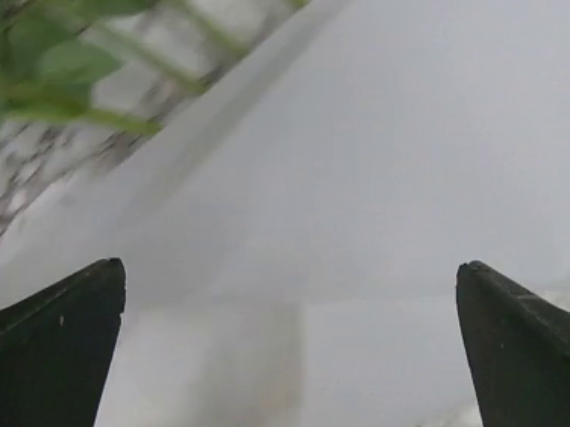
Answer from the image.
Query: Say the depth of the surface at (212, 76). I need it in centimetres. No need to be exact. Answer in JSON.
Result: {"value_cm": 27}
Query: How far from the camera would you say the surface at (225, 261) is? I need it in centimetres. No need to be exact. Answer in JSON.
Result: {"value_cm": 30}
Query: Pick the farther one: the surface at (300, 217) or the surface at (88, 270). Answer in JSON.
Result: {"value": "surface at (300, 217)"}
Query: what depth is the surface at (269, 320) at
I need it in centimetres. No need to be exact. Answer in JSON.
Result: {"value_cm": 32}
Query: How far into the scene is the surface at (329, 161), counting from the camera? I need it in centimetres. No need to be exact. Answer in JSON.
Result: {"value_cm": 31}
